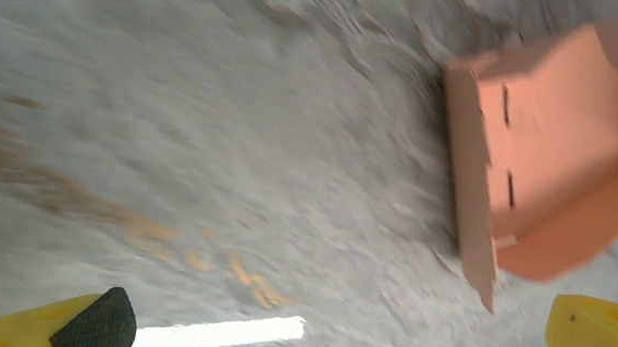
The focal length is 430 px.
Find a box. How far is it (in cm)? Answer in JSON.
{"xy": [558, 169], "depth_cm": 25.7}
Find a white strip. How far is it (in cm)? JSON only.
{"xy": [214, 334], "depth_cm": 14.1}
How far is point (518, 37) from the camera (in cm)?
21.8
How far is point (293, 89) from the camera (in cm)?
14.7
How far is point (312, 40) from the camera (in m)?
0.15
